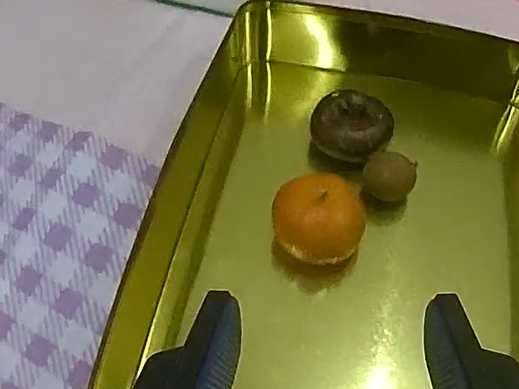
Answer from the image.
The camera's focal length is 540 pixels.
Q: Could the gripper sweep through the whole left half of the photo and hit the dark brown fruit @ (353, 123)?
A: no
Q: Reading the image from its top edge downward, does the tangerine @ (319, 215) come before the dark brown fruit @ (353, 123)?
A: no
Q: In a y-up frame laid over the photo, is the y component of the offset vector from the tangerine @ (319, 215) toward the dark brown fruit @ (353, 123) positive or negative?
A: positive
